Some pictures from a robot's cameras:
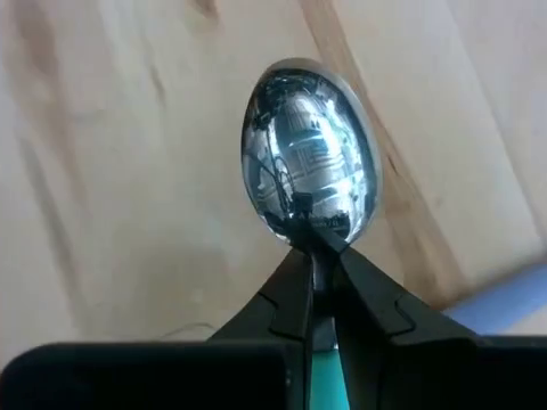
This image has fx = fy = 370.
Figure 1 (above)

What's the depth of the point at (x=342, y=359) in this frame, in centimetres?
It's about 8.7 centimeters away.

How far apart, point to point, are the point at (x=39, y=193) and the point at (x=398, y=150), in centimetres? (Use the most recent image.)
Close to 14.7 centimeters.

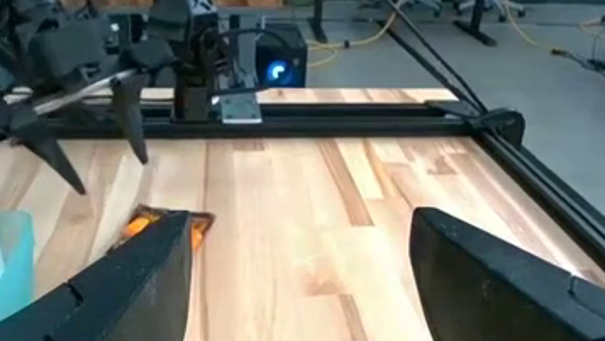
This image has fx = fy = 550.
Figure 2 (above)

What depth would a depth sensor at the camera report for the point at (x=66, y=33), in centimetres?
Maybe 40.5 centimeters.

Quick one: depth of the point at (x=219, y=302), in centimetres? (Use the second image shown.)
Roughly 44.3 centimeters from the viewpoint.

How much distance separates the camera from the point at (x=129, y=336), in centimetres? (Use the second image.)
Maybe 6.8 centimeters.

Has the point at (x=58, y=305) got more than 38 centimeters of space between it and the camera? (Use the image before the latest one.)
No.

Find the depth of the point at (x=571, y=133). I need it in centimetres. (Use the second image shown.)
About 296.7 centimeters from the camera.

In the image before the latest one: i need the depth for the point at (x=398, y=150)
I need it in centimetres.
Depth: 15.2 centimeters.

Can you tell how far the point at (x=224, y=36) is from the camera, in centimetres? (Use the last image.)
65.4 centimeters.

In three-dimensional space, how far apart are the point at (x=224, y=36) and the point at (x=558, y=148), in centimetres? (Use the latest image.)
Straight line: 251.9 centimeters.

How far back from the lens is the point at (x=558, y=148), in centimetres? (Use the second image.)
I'd estimate 278.6 centimeters.

